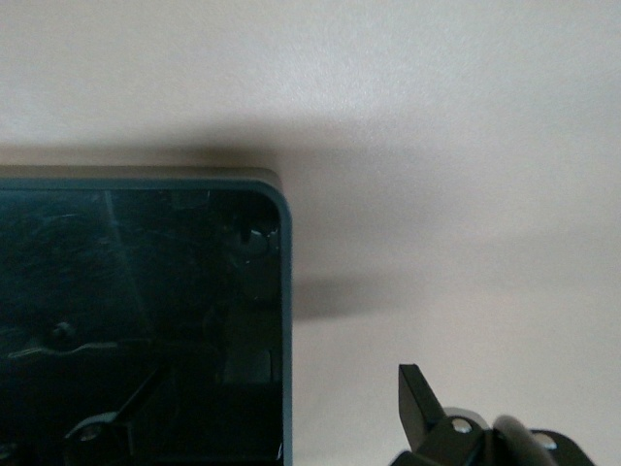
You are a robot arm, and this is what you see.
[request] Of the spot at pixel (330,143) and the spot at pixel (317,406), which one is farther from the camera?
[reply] The spot at pixel (317,406) is more distant.
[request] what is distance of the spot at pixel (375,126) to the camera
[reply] The camera is 21.6 cm from the spot at pixel (375,126).
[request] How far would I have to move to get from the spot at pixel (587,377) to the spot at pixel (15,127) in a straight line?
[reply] Around 40.8 cm.
